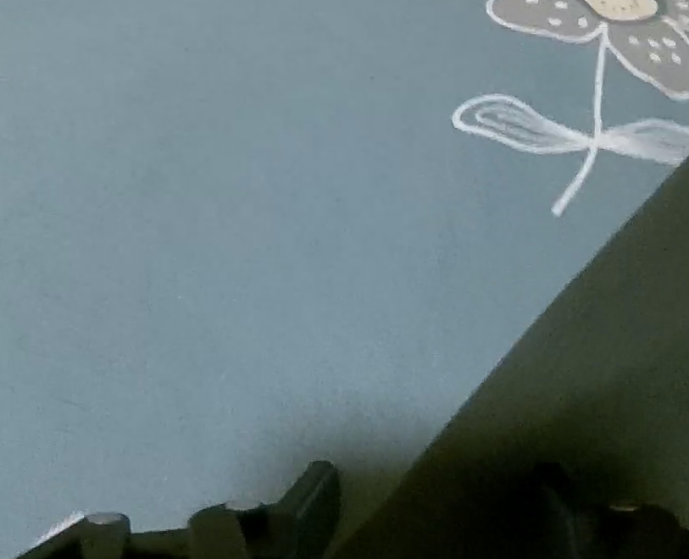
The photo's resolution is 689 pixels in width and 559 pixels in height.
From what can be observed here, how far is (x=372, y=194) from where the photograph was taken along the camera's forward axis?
206 millimetres

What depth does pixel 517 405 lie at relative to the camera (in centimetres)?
12.6

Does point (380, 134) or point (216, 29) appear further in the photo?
point (216, 29)

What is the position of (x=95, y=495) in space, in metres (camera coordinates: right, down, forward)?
(-0.069, 0.056, 0.155)

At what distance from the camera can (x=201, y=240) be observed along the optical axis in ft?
0.649

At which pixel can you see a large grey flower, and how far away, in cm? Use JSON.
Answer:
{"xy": [613, 10], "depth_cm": 27.1}

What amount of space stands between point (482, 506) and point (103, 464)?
102 millimetres

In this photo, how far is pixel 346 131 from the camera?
0.222 m

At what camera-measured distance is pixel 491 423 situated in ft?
0.415

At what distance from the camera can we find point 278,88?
235mm

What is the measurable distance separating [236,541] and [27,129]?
0.671 feet

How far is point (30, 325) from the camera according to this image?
18.3cm

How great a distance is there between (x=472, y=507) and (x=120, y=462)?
95 mm

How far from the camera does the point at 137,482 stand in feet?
0.516

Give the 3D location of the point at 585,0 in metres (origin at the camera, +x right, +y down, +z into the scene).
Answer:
(0.114, -0.141, 0.275)

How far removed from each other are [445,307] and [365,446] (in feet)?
0.159

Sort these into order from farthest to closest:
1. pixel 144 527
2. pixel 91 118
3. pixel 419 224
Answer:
pixel 91 118 > pixel 419 224 > pixel 144 527

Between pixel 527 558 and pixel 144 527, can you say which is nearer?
pixel 527 558
